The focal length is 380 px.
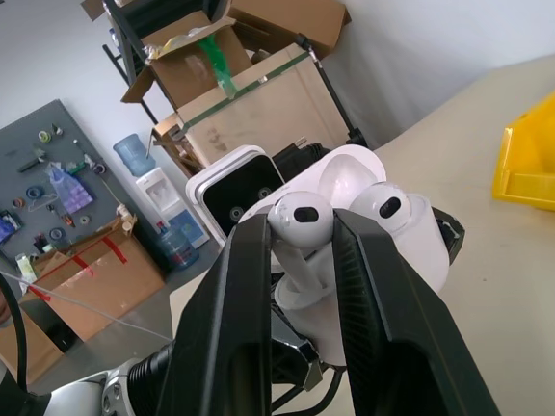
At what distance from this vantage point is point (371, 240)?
0.076 metres

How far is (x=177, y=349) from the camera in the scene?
0.200 ft

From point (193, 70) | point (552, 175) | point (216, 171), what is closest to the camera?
point (216, 171)

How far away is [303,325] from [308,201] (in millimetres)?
36

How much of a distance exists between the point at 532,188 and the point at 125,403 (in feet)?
1.211

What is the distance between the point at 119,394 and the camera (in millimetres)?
245

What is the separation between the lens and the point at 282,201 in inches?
3.91

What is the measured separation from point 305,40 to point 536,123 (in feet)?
2.257

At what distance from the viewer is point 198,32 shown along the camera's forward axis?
86.8cm

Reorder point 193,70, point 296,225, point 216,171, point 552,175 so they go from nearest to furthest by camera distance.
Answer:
1. point 296,225
2. point 216,171
3. point 552,175
4. point 193,70

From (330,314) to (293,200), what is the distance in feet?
0.111

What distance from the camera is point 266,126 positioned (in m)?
0.955

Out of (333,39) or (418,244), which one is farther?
(333,39)

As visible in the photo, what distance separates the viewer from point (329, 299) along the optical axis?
10.5cm

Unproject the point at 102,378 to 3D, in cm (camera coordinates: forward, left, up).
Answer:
(26.2, 12.1, -11.8)

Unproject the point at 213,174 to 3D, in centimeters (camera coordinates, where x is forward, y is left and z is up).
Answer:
(17.7, 3.0, 1.6)

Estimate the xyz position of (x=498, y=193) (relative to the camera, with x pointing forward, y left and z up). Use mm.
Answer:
(367, -216, 15)

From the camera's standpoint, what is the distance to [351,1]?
1.029 meters

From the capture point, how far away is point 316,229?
0.308 feet

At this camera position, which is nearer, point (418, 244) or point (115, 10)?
point (418, 244)

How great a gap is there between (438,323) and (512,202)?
0.378 metres

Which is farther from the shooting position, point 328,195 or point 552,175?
point 552,175

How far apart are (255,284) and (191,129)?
0.894 meters
